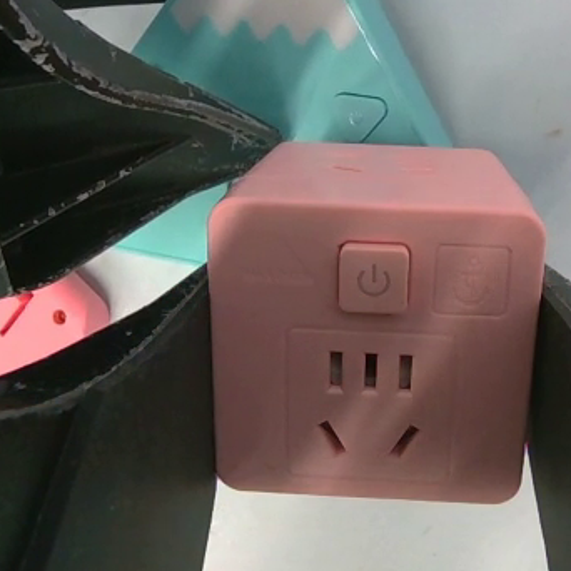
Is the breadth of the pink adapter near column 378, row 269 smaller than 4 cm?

no

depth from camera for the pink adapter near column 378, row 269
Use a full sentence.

Measured from the camera, the pink adapter near column 378, row 269 is 4.3 in away.

